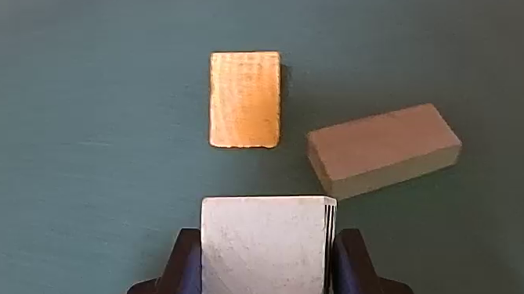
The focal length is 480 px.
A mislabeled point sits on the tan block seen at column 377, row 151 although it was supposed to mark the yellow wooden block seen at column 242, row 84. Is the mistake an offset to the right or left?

right

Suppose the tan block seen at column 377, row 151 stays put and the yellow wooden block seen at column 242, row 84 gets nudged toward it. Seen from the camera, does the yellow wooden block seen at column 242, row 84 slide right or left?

right

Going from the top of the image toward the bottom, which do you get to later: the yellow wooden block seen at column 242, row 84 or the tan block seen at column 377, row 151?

the tan block

